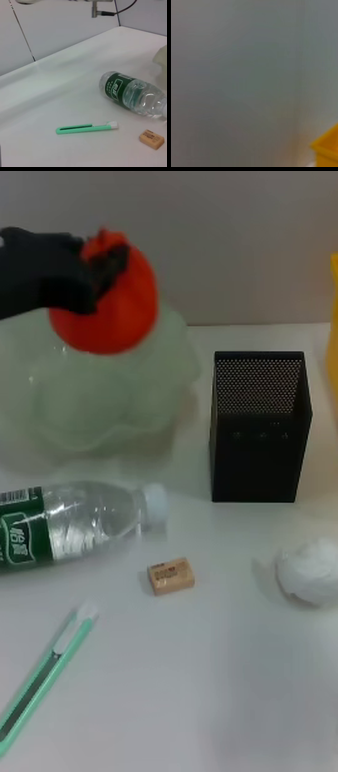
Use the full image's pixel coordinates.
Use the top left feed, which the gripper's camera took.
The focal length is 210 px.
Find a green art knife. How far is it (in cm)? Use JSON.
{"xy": [87, 128], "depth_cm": 41.3}
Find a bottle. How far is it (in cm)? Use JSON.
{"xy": [132, 95], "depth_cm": 39.8}
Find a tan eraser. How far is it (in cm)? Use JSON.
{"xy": [152, 138], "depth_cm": 33.8}
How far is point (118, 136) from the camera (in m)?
0.38
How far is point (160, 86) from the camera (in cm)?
46.9
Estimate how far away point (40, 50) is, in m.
0.89
